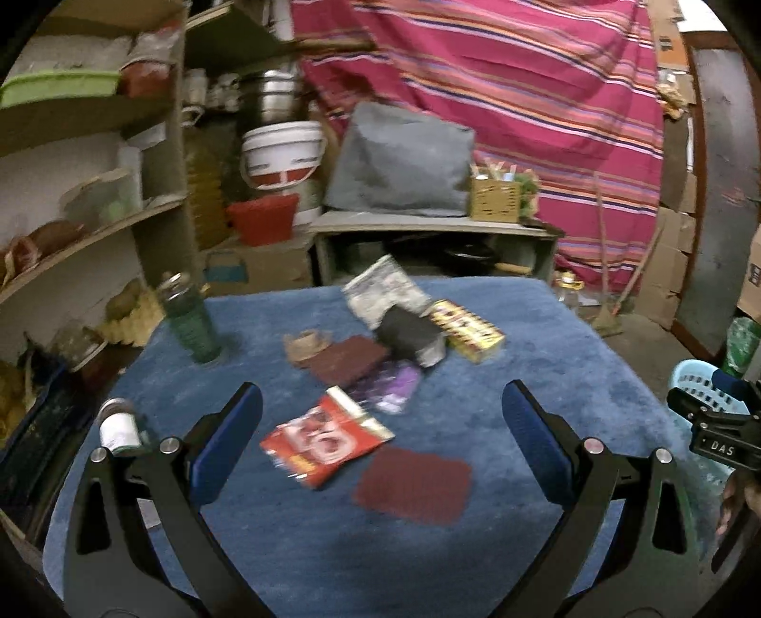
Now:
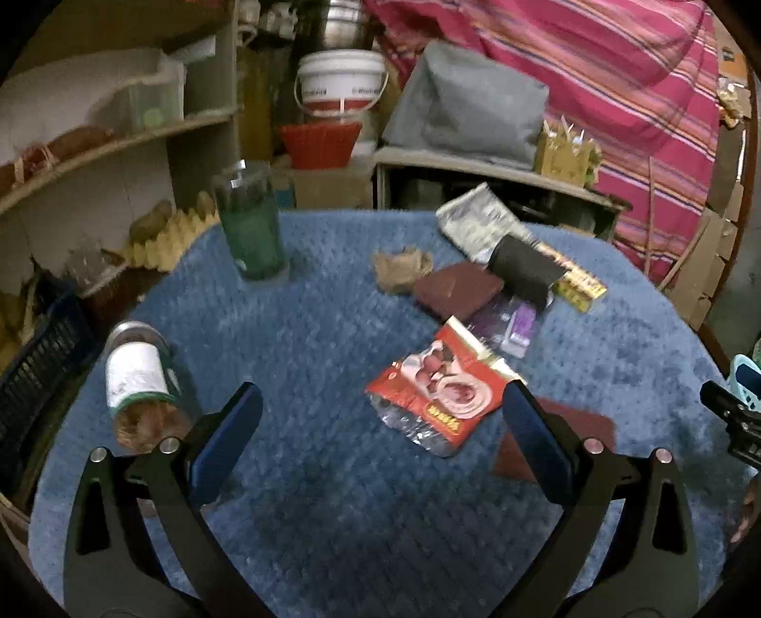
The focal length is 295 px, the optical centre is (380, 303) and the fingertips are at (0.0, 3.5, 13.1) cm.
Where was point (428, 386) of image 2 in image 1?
[304, 441]
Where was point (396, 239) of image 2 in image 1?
[312, 316]
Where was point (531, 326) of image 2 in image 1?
[410, 385]
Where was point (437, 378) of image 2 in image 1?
[314, 434]
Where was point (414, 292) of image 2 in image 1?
[311, 367]
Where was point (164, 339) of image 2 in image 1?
[138, 410]
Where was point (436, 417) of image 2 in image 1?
[304, 463]
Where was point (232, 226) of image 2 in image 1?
[176, 325]
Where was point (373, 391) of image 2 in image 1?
[265, 445]
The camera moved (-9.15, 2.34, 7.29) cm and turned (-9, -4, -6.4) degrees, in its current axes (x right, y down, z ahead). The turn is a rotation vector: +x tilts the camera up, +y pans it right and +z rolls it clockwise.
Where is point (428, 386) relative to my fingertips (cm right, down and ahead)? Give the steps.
Match in image 1: (304, 441)
Lens distortion: too large to triangulate
Depth ≈ 18.2 cm
Right of the camera ≈ 3.0 cm
Down from the camera ≈ 5.4 cm
From the fingertips = (right, down, depth) - fingertips = (3.0, 5.4, 18.2) - (0.0, 3.5, 13.1) = (3.0, 1.9, 5.1) cm
Between the fingers? no
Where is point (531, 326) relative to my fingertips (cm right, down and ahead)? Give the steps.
Match in image 1: (410, 385)
Lens distortion: too large to triangulate
Depth ≈ 24.6 cm
Right of the camera ≈ 14.0 cm
Down from the camera ≈ 2.2 cm
From the fingertips = (right, down, depth) - fingertips = (14.0, 2.2, 24.6) - (0.0, 3.5, 13.1) = (14.0, -1.3, 11.5) cm
Between the fingers? no
